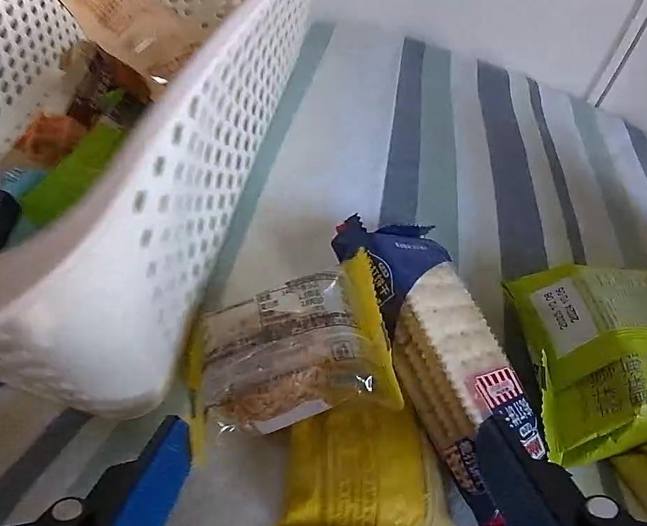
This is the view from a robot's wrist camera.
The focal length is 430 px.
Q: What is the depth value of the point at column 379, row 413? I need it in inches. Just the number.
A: 5.0
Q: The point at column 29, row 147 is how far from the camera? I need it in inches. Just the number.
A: 6.1
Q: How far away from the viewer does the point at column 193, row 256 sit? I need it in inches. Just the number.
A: 5.2
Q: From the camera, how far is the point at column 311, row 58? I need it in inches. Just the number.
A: 11.1
